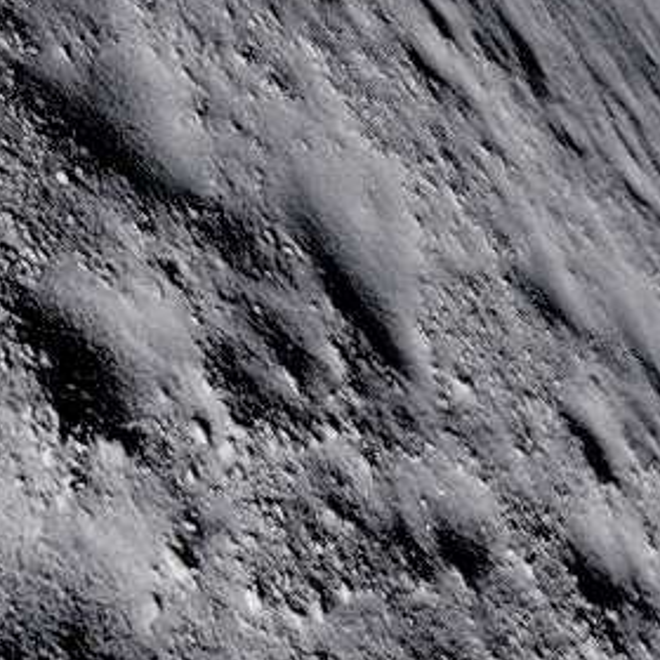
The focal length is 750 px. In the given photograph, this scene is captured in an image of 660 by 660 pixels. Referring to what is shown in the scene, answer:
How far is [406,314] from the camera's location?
4626 mm

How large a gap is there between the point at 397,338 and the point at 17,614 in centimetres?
271

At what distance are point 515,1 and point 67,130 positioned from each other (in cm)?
781

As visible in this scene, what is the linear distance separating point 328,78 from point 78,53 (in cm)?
216

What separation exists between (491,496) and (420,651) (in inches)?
46.6

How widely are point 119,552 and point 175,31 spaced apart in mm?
2822

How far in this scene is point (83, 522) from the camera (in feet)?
8.18

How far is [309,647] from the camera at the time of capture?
10.1 ft

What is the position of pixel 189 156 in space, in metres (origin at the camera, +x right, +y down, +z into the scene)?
(-0.72, -0.88, 3.68)

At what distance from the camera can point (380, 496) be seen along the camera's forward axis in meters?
3.78

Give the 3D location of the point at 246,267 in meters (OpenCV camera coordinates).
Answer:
(-0.43, -0.32, 3.68)

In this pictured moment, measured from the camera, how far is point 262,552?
307 centimetres

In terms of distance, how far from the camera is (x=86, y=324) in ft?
9.18

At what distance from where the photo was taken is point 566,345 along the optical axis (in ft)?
20.3

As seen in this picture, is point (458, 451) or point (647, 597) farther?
point (647, 597)

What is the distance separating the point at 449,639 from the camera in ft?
12.3

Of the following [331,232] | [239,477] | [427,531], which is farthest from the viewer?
[331,232]

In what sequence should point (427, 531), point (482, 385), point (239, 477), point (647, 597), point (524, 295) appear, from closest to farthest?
point (239, 477) → point (427, 531) → point (482, 385) → point (647, 597) → point (524, 295)

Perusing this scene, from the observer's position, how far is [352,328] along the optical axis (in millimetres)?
4157

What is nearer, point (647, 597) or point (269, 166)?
point (269, 166)

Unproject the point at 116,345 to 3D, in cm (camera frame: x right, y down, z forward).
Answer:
(-85, 6, 288)

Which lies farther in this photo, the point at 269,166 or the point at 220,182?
the point at 269,166

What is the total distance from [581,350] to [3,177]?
4.85 meters
